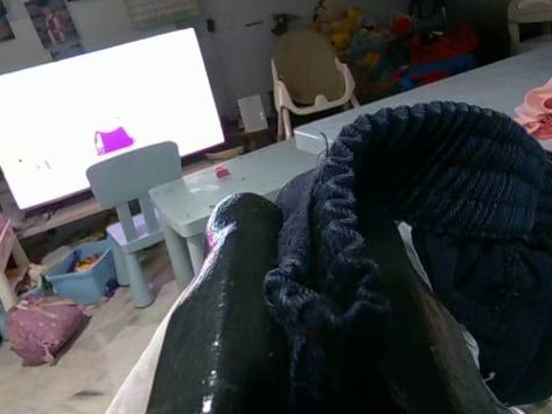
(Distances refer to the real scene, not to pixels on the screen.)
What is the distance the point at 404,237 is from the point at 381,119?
1.15 inches

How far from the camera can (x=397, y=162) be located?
9.1 centimetres

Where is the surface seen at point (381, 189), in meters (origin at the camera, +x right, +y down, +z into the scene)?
(0.020, -0.003, 0.092)

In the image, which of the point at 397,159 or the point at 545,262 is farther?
the point at 545,262

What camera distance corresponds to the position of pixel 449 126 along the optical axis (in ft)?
0.295

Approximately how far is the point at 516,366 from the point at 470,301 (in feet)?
0.070

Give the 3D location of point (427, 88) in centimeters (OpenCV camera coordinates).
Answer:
(34.2, -27.0, 106.7)

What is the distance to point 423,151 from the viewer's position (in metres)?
0.091

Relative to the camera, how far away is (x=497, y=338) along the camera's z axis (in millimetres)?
114

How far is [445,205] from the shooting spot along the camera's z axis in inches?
3.88

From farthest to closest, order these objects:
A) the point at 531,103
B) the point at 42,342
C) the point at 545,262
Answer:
the point at 42,342 > the point at 531,103 > the point at 545,262

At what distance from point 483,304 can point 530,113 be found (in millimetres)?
590

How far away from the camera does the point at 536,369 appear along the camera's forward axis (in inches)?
4.71

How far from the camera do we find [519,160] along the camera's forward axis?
0.102 m

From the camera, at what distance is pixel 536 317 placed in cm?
11.4

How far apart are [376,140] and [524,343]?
6.8 centimetres

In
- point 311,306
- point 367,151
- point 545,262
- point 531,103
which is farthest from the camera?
point 531,103

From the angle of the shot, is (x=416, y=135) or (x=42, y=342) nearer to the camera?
(x=416, y=135)

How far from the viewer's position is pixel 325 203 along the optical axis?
7.1 centimetres

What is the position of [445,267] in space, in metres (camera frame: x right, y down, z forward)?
(0.037, 0.013, 0.105)

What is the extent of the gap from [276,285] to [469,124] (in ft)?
0.178

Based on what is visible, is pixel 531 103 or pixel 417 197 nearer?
pixel 417 197

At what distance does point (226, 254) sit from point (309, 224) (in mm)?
13
